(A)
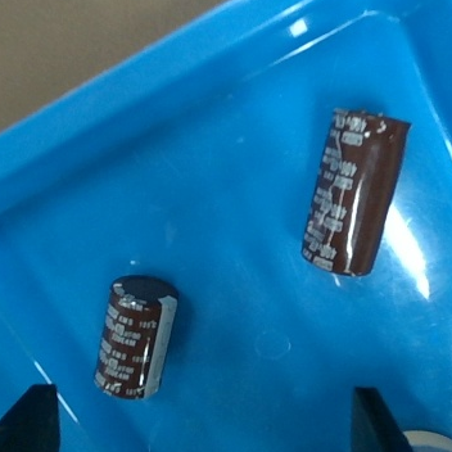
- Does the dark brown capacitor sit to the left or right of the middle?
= left
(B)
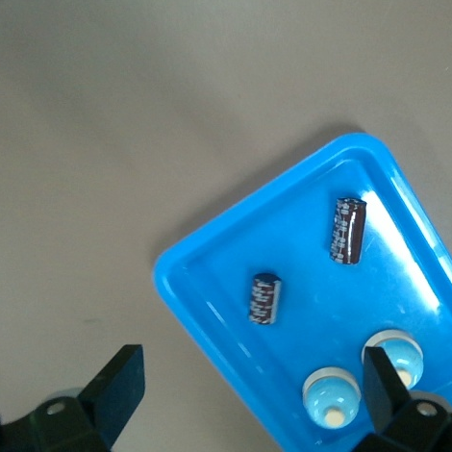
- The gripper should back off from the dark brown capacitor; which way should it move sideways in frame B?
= left
